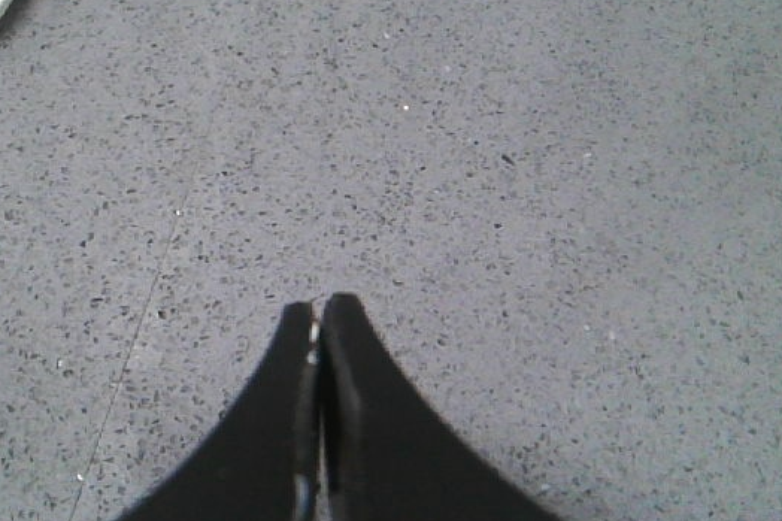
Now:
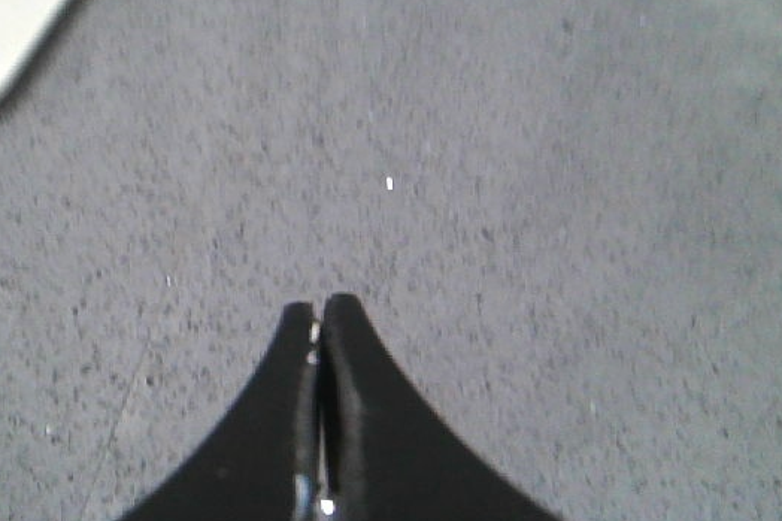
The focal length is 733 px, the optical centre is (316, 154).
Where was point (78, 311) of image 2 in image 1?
[86, 243]
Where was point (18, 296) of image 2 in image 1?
[24, 229]
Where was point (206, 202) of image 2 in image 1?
[215, 130]
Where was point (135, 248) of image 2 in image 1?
[142, 179]
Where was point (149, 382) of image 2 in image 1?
[161, 315]
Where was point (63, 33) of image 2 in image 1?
out of view
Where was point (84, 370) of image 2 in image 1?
[94, 303]
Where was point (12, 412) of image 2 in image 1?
[23, 346]
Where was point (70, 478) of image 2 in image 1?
[84, 410]
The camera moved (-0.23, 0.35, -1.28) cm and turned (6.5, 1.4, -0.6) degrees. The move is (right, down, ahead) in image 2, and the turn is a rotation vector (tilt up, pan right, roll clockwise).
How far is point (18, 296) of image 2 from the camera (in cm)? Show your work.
Same point in image 1: (24, 229)
Lens distortion: small
Without the rotation = (24, 229) rotated by (-6.5, -1.4, 0.6) degrees = (-4, 312)
Parallax in x = -4 - 18 = -22 px
Pixels from centre = -4 - 316 = -320 px
Depth = (focal length × move right - pixels from centre × move ahead) / parallax = (733 × (-0.23) - (-320) × (-1.28)) / (-22) = (-168.59 - 409.6) / (-22) = -578.19 / (-22) = 26.3 cm
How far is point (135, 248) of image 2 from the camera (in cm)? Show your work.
Same point in image 1: (142, 179)
Lens distortion: small
Without the rotation = (142, 179) rotated by (-6.5, -1.4, 0.6) degrees = (120, 261)
Parallax in x = 120 - 135 = -15 px
Pixels from centre = 120 - 316 = -196 px
Depth = (focal length × move right - pixels from centre × move ahead) / parallax = (733 × (-0.23) - (-196) × (-1.28)) / (-15) = (-168.59 - 250.88) / (-15) = -419.47 / (-15) = 28.0 cm
